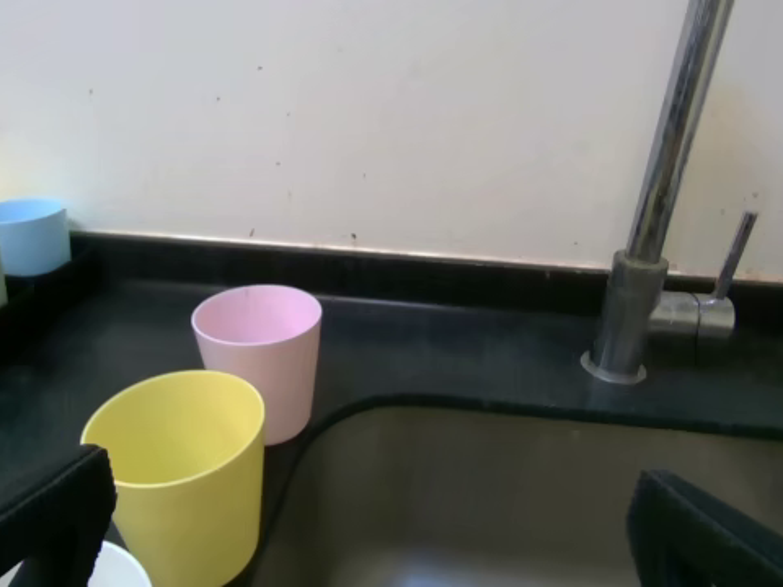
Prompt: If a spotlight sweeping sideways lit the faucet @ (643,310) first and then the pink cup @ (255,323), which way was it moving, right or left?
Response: left

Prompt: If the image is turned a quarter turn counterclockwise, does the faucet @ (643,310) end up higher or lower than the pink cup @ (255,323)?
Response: higher

